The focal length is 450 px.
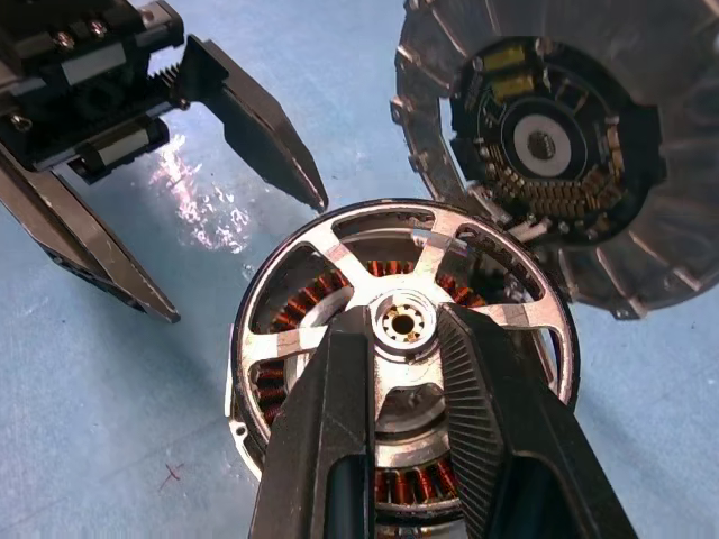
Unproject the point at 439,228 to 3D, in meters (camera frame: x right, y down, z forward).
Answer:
(0.023, -0.011, 0.120)

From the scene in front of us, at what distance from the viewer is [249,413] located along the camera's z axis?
115mm

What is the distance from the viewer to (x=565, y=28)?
0.086 metres

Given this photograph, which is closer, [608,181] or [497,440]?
[497,440]

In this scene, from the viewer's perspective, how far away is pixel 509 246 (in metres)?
0.117

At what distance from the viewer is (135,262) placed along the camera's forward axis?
12.1 cm

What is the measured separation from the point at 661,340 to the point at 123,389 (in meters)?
0.205

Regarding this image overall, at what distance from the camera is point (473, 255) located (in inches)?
4.73

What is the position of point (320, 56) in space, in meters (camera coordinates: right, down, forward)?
(-0.022, -0.134, 0.277)

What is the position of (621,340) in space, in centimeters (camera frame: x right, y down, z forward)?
(10.1, 2.7, 16.8)

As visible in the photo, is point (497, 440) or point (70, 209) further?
point (70, 209)

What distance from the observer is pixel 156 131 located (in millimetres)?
167

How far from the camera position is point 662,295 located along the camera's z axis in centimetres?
10.0

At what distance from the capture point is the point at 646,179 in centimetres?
9.1

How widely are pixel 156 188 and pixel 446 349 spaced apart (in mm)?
186

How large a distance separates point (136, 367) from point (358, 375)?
0.433ft

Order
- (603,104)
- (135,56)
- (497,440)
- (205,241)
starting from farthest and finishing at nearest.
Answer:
(205,241) → (135,56) → (603,104) → (497,440)

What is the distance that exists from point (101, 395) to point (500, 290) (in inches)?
5.79

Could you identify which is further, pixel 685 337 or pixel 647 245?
pixel 685 337

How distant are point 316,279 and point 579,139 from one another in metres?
0.073

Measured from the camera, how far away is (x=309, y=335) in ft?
0.358

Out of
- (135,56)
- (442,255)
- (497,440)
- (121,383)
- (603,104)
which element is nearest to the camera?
(497,440)
